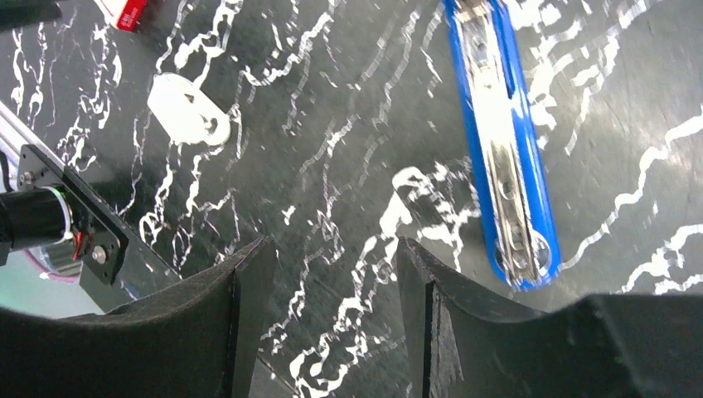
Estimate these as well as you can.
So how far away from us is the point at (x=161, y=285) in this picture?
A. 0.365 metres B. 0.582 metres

A. 0.365 metres

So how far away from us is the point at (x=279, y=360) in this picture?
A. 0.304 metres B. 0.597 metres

A. 0.304 metres

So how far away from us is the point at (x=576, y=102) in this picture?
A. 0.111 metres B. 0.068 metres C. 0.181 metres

C. 0.181 metres

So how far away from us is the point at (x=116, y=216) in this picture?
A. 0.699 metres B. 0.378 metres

B. 0.378 metres

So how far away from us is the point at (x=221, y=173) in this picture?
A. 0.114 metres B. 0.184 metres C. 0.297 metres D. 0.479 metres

C. 0.297 metres

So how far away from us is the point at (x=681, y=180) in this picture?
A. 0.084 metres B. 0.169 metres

B. 0.169 metres

